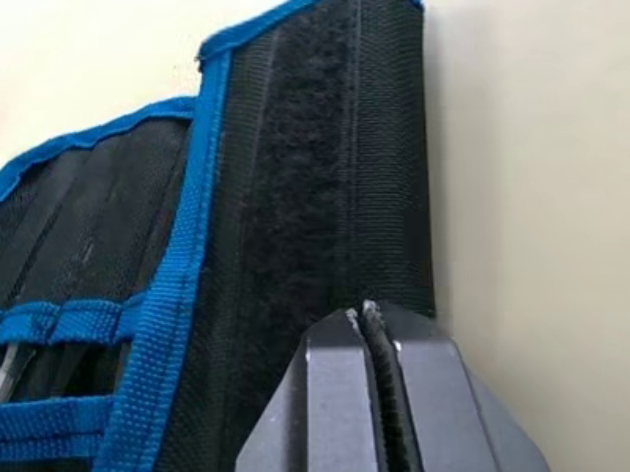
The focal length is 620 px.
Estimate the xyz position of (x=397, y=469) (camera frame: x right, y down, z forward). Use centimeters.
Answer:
(0.8, 2.4, 6.2)

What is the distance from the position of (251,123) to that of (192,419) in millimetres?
72

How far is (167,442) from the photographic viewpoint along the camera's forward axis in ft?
0.341

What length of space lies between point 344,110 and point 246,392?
0.065 metres

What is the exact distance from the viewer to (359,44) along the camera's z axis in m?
0.148

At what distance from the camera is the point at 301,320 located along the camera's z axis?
110 mm

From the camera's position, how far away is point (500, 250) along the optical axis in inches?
4.52

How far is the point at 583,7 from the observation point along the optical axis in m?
0.140

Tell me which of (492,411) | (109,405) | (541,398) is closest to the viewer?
(492,411)

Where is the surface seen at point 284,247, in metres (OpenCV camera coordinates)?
(-0.006, 0.002, 0.122)

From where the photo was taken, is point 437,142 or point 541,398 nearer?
point 541,398

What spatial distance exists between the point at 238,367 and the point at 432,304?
37mm

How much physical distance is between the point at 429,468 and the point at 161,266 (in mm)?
88

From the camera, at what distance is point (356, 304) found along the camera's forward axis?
0.109 m

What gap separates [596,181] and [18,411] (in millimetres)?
121

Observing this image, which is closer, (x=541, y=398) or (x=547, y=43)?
(x=541, y=398)

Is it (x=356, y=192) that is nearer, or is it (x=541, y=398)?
(x=541, y=398)

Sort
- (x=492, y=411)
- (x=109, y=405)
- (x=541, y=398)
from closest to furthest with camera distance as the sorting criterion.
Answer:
(x=492, y=411) < (x=541, y=398) < (x=109, y=405)

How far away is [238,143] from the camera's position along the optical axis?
0.479 ft

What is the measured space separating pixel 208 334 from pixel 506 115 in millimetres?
76

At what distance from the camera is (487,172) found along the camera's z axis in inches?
4.97

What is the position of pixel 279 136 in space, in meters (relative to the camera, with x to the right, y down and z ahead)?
(-0.008, -0.022, 0.141)

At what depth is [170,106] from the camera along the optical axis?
7.62 inches
